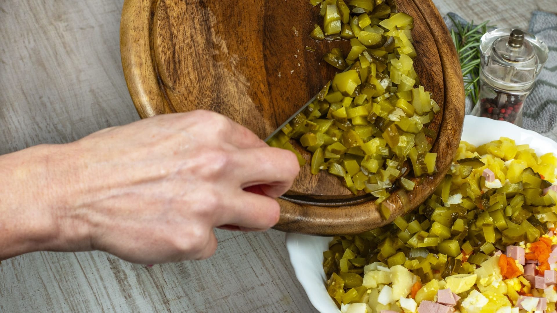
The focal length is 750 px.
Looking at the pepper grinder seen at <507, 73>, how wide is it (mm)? about 60 millimeters
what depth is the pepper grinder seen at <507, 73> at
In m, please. about 0.805 meters
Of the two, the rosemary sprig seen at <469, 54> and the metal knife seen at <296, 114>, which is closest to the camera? the metal knife
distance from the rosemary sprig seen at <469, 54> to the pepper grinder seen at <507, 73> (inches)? about 4.4 inches
